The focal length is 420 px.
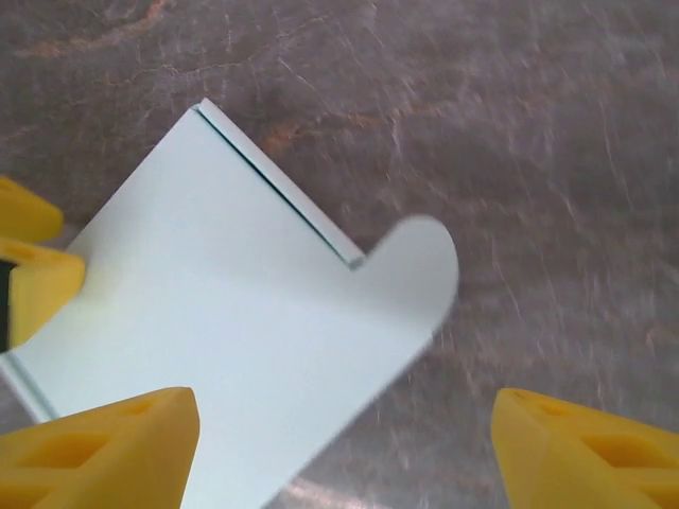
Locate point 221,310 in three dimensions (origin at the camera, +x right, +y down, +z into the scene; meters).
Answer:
(-0.051, 0.024, 0.171)

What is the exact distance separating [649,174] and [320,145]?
14.9 centimetres

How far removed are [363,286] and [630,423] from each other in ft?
0.325

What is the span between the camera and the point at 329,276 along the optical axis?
16.3 cm

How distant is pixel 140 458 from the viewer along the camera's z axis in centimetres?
7.0

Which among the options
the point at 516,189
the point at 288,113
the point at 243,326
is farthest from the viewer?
the point at 288,113

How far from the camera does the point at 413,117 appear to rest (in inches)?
7.94

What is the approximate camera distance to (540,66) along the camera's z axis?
0.627ft

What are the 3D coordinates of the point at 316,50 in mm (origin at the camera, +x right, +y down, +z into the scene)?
(-14, -105, 215)

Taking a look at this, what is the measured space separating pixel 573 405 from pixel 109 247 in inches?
7.29

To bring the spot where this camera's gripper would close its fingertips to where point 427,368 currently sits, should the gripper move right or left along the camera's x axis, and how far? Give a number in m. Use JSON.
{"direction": "right", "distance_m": 0.038}

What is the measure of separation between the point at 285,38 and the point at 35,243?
0.169m

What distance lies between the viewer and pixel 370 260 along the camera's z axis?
160 mm

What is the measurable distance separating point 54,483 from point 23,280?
0.120m

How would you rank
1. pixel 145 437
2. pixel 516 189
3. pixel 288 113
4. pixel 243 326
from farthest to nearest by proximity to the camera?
pixel 288 113, pixel 516 189, pixel 243 326, pixel 145 437

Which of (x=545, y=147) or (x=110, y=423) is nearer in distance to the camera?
(x=110, y=423)

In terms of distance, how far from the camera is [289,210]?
0.553 ft

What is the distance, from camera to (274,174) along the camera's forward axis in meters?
0.171

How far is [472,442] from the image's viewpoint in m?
0.185

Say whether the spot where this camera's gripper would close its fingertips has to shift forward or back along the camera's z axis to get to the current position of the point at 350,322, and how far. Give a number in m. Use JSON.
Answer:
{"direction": "forward", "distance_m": 0.066}

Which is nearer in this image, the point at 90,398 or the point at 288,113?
the point at 90,398

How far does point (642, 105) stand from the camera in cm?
18.1

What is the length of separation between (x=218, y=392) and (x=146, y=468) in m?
0.100

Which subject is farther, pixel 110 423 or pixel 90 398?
pixel 90 398

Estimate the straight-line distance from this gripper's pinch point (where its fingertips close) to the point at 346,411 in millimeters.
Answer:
69

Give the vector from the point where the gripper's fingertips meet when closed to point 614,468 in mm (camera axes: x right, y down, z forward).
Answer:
(39, -4, -33)

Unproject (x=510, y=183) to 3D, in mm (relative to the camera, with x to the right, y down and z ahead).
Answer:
(77, -31, 190)
